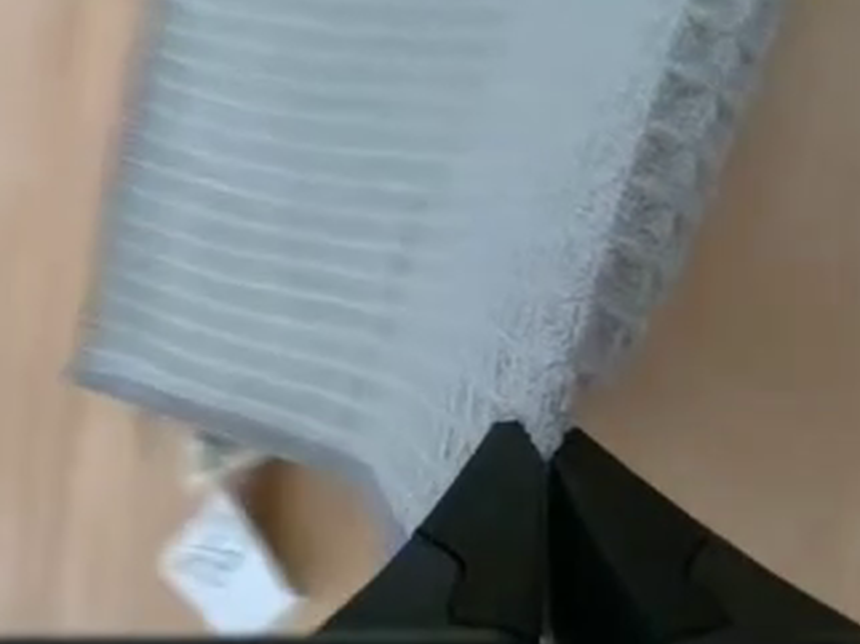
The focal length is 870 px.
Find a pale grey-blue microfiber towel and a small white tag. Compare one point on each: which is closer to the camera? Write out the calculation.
Pale grey-blue microfiber towel: pixel (463, 9), depth ≈ 20.3 cm
Small white tag: pixel (220, 567), depth ≈ 22.7 cm
Depths: 20.3 < 22.7
Closer to the camera: pale grey-blue microfiber towel
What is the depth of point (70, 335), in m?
0.24
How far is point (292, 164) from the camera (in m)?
0.22
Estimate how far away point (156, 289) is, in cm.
23.3
